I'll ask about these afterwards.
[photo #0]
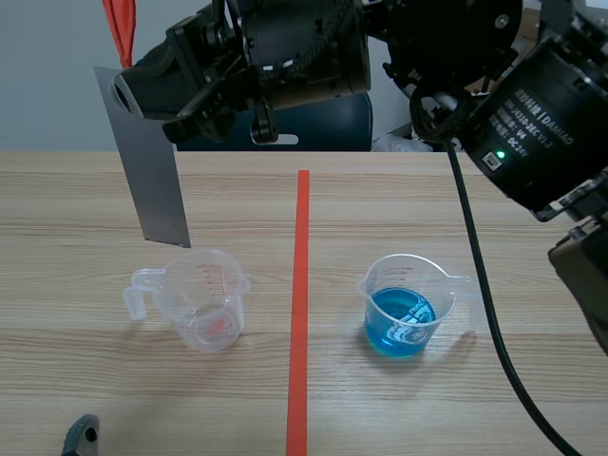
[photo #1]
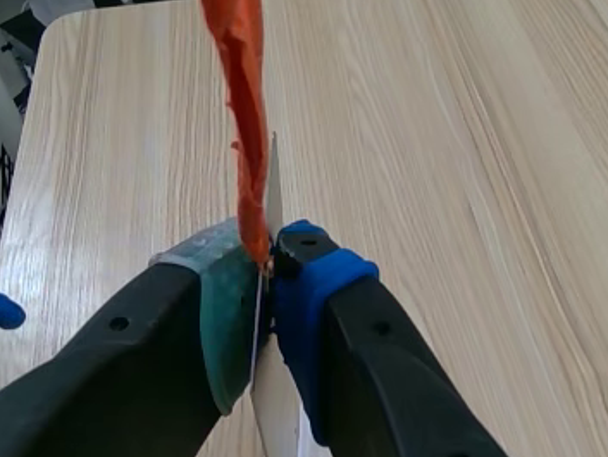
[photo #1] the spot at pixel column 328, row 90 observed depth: 23.2 inches
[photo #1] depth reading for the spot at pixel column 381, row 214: 19.6 inches
